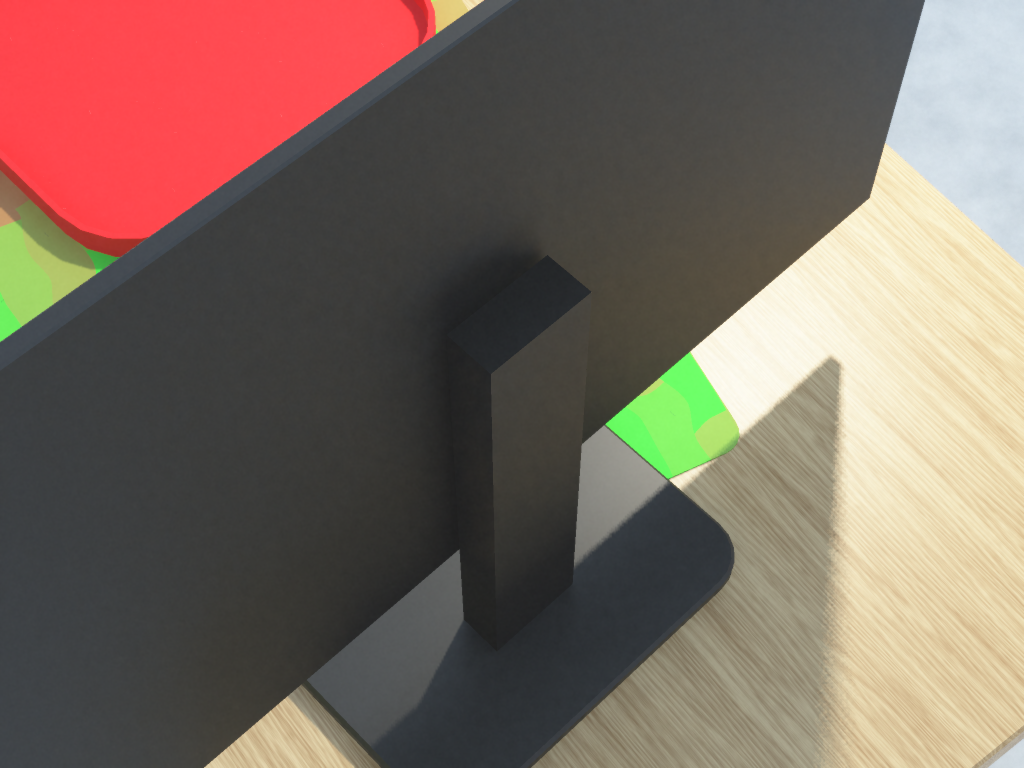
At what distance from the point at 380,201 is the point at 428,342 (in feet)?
0.34

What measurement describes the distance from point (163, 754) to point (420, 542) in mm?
148

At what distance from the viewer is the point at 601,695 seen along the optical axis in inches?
35.15

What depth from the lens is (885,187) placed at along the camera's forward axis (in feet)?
3.53

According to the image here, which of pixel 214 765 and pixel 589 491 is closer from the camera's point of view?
pixel 214 765

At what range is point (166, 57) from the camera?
1125 mm

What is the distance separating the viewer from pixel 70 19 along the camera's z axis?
3.749ft

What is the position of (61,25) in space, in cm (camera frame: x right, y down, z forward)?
(-29.2, -23.2, 114.0)

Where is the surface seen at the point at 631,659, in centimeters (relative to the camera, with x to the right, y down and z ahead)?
(6.1, 14.1, 90.2)

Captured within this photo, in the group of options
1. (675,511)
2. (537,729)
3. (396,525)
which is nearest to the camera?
(396,525)

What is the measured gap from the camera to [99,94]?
3.639 ft

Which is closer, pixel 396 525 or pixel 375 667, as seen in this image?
pixel 396 525

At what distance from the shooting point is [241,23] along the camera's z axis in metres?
1.14

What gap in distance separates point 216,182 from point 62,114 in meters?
0.12

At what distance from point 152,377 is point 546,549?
340 mm

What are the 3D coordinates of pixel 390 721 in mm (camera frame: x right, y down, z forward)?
(-61, 170, 884)

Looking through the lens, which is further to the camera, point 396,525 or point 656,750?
point 656,750

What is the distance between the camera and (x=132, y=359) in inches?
21.23

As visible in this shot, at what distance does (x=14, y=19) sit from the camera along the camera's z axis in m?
1.14

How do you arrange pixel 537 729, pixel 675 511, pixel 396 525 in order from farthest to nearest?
pixel 675 511, pixel 537 729, pixel 396 525

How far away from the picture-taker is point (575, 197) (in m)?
0.69

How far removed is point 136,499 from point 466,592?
1.016ft

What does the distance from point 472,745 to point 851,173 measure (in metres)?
0.35
